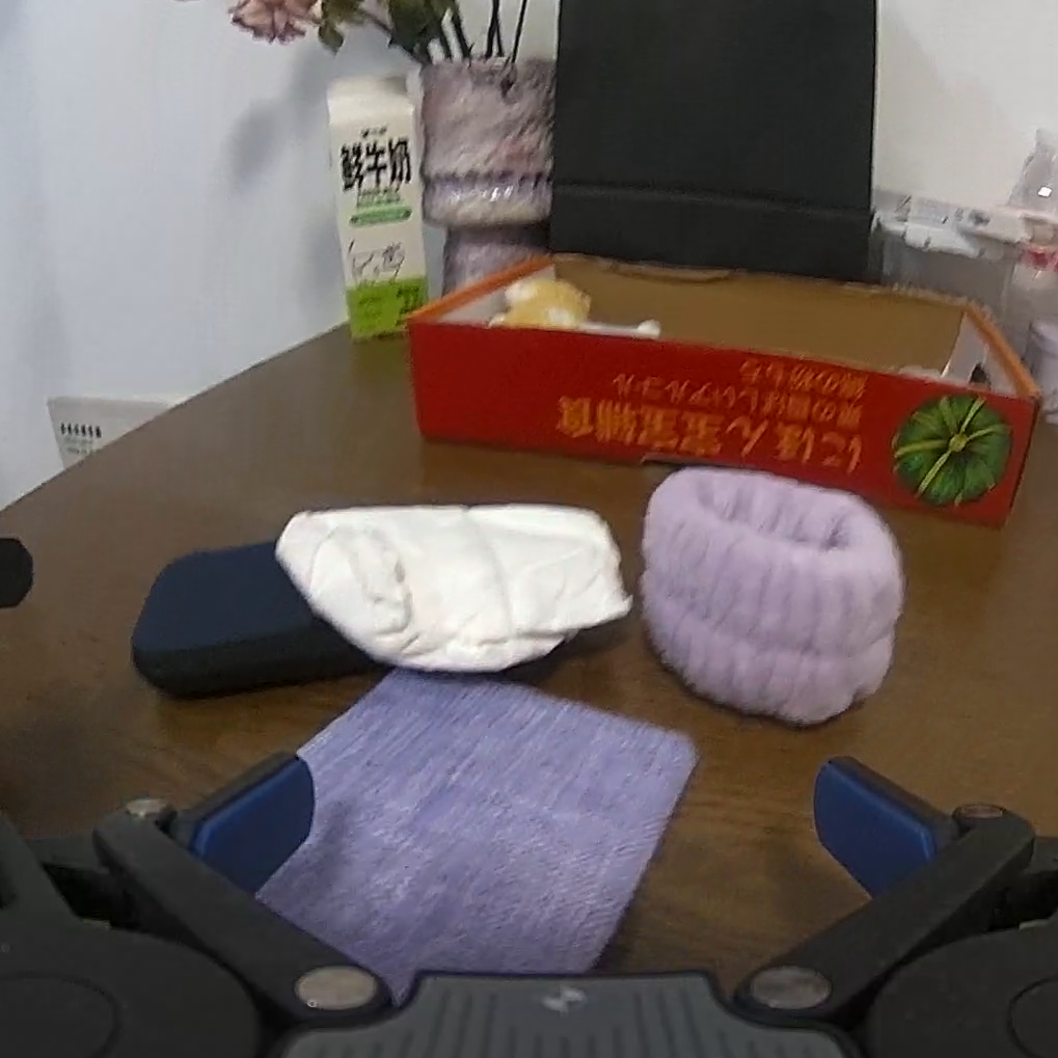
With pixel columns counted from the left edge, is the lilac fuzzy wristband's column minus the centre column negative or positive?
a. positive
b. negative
a

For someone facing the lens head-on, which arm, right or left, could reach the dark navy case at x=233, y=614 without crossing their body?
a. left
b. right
b

